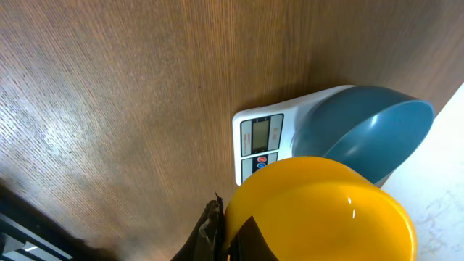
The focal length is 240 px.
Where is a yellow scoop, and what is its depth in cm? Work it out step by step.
Position in the image: (328, 218)
Edge pixels: (227, 207), (403, 209)
Apparent span = √((403 − 227)² + (209 − 207)²) = 176 px
Physical span ≈ 6.9 cm
Depth = focal length × physical span ÷ apparent span = 240 × 6.9 ÷ 176 = 9.4 cm
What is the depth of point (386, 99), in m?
0.23
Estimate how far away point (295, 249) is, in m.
0.11
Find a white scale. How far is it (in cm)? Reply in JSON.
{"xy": [266, 125], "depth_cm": 29.6}
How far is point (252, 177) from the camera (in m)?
0.10
